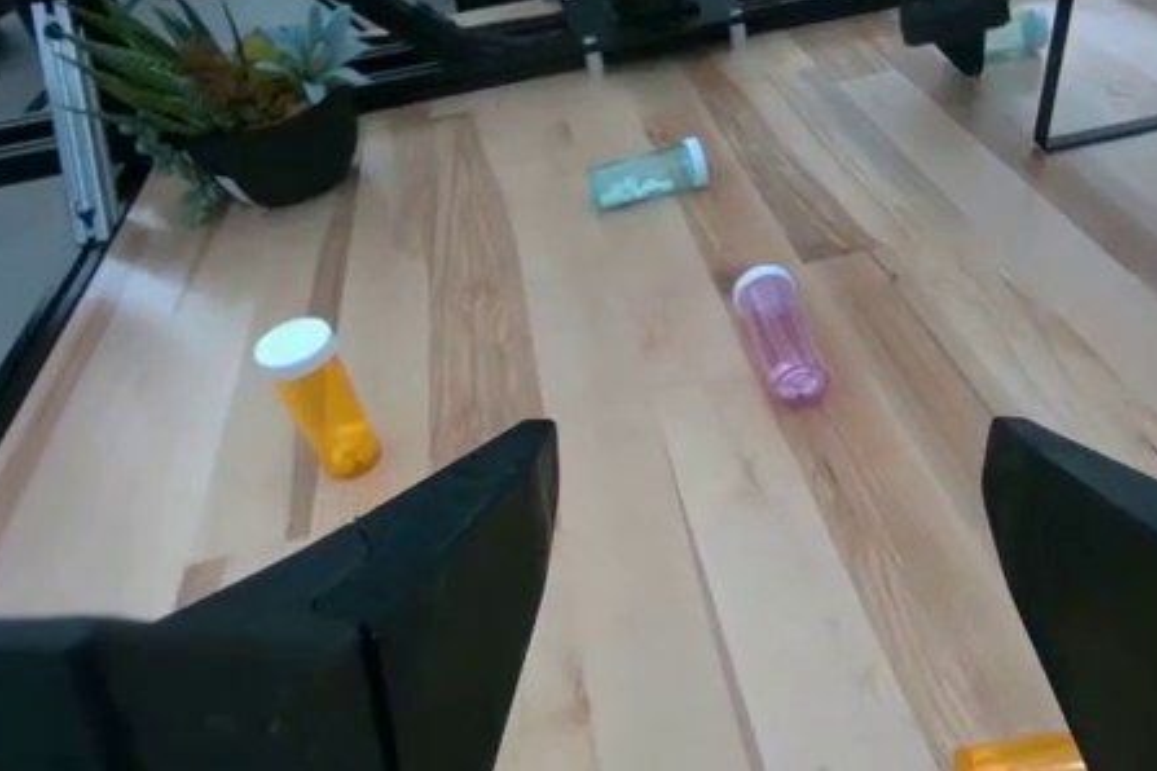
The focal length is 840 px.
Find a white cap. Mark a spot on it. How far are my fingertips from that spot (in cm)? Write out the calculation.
Where the fingertips would meet: pixel (778, 456), depth ≈ 10.9 cm
White cap: pixel (298, 345), depth ≈ 29.1 cm
Forward = object depth - fingertip depth = 29.1 - 10.9 = 18.2 cm
Right of the fingertips ≈ -14.9 cm
Down from the fingertips ≈ -0.7 cm
Straight-line distance = √(forward² + right² + down²) = √(18.2² + (-14.9)² + (-0.7)²) = 23.5 cm
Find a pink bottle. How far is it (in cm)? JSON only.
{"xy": [764, 293], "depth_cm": 35.7}
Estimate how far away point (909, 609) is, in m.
0.26
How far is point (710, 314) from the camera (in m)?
0.38
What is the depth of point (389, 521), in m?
0.07
